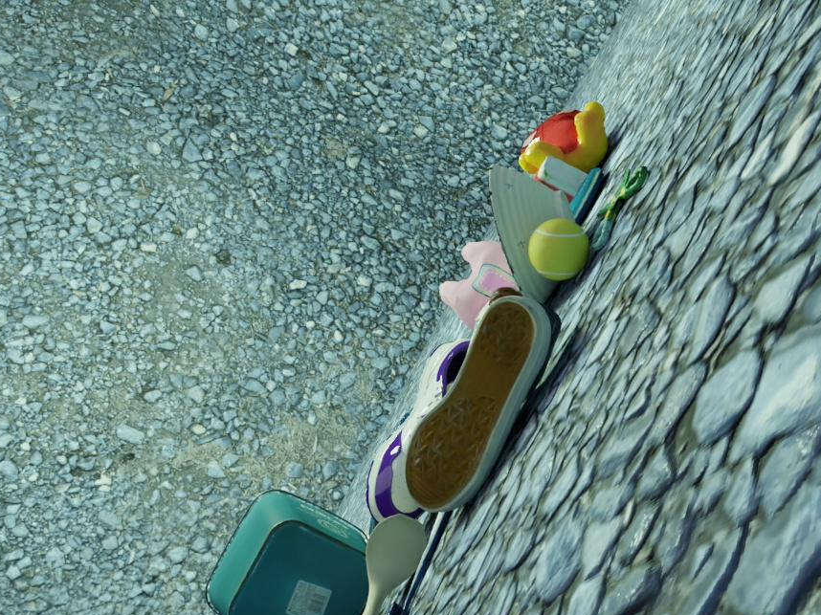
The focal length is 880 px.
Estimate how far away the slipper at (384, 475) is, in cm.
125.7
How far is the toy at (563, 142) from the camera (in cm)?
133.0
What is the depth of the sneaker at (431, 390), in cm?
99.5
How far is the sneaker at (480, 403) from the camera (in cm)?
82.1
